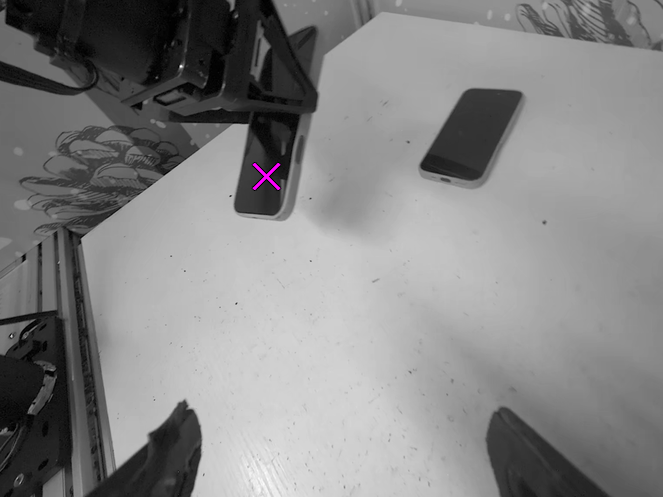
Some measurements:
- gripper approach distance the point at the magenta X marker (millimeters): 176
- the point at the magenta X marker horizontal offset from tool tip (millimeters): left: 62
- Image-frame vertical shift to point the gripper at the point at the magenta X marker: up
